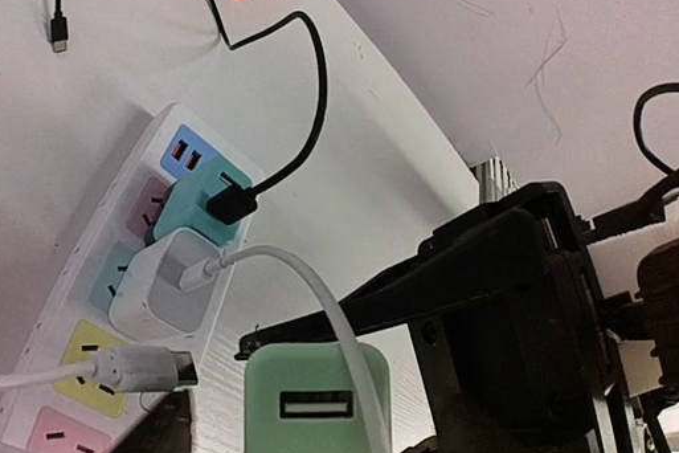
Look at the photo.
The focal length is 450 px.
> To the gripper's fingertips, which is closer: the white adapter at <151, 310> or the yellow outlet at <89, 338>?
white adapter
> Assuming the fingertips can cover 22 cm in a straight line, is the teal adapter at <184, 211> too far for them to reach? Yes or no?
no
